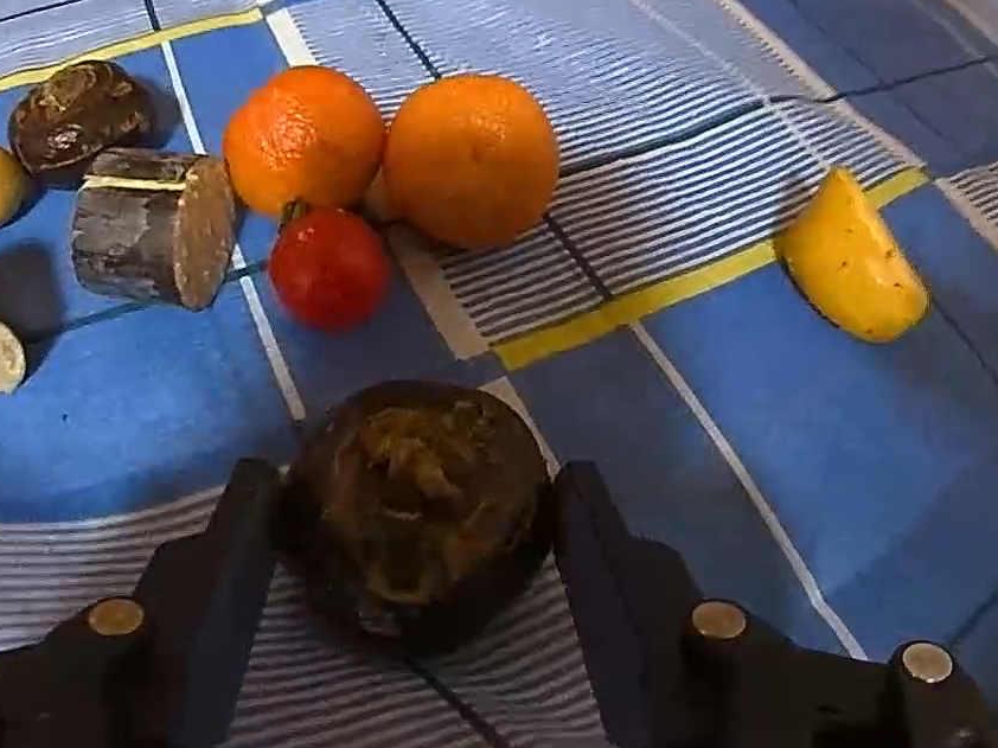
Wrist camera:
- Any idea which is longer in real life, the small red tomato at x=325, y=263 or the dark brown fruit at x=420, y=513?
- the dark brown fruit
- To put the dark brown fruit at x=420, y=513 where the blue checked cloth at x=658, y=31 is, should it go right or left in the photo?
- right
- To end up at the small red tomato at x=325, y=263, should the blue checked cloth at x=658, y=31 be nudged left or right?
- left
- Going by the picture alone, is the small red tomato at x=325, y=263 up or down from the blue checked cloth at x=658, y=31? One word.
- down
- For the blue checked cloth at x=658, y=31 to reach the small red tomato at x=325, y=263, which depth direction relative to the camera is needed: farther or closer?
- closer
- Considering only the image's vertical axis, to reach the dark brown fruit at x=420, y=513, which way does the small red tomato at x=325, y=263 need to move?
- down
